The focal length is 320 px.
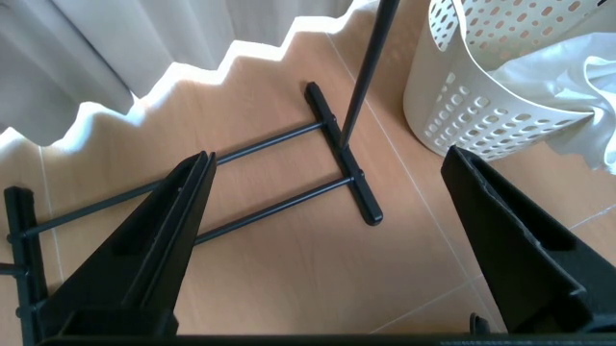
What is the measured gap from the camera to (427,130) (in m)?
0.717

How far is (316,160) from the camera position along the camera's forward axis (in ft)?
2.561

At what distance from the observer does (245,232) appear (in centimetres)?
71.9

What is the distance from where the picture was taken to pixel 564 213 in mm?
733

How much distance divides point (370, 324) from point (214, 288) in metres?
0.340

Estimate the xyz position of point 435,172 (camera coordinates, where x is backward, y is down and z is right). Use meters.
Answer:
(-0.771, -0.006, 0.326)

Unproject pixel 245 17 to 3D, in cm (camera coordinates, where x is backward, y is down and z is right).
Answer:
(-80.6, -40.7, -14.7)

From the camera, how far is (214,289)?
67.7 centimetres

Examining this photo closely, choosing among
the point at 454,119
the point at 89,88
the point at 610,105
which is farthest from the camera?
the point at 89,88

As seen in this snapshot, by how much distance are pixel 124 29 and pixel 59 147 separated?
348 millimetres

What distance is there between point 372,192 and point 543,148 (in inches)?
18.23

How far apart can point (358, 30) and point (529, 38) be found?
0.433 m

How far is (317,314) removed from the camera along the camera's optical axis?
2.167ft

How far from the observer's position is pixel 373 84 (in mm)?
856

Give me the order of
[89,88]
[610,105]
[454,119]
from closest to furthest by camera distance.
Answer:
[610,105] < [454,119] < [89,88]

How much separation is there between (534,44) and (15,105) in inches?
46.97

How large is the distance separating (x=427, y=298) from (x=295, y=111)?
0.543 metres

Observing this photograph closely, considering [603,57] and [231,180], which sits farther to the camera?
[231,180]

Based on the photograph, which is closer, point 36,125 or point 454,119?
point 454,119

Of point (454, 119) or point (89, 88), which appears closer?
point (454, 119)

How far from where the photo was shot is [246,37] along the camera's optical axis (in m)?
0.862

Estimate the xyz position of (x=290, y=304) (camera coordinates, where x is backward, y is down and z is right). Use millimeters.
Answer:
(-667, 275, -28)

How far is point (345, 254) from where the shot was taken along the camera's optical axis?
2.308 ft
